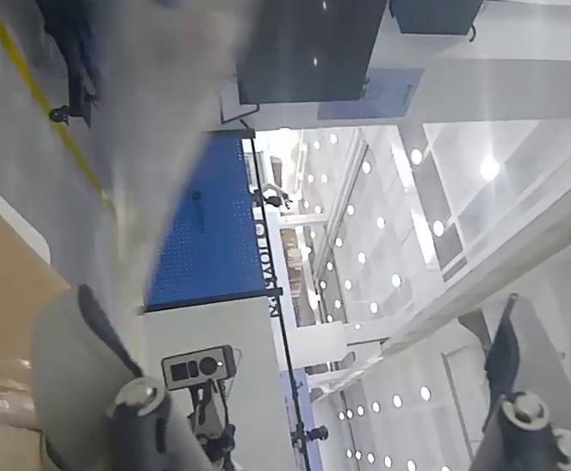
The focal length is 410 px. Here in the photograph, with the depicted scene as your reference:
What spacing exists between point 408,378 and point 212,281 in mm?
4583

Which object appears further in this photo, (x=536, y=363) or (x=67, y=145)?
(x=67, y=145)

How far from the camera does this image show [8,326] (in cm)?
26.1

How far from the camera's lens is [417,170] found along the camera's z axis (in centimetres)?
545.3

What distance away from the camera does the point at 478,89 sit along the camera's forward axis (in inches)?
138.02

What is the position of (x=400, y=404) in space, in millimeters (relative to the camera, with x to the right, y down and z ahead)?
(1927, 2842, 6515)

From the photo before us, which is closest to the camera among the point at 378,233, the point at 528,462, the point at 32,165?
the point at 528,462

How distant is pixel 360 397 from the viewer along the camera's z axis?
22.747 ft

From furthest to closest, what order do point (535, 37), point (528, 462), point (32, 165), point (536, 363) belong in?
point (535, 37), point (32, 165), point (536, 363), point (528, 462)

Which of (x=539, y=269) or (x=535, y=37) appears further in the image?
(x=539, y=269)

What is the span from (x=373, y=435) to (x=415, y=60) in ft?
19.50

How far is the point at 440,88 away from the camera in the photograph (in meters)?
3.45

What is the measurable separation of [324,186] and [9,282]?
567.3cm

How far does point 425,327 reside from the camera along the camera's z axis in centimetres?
585.7

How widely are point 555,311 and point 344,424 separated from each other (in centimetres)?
395.4

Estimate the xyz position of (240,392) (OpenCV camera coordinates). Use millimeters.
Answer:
(-322, 1091, 2840)

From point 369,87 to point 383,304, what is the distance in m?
3.69

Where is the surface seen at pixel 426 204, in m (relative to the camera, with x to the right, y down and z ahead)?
(1.919, -0.438, 5.552)

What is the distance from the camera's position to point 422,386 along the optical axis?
20.194ft

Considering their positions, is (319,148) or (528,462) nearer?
(528,462)

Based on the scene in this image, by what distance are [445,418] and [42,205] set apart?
5.74 m

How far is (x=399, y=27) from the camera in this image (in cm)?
312.4

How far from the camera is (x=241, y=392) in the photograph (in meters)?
2.84
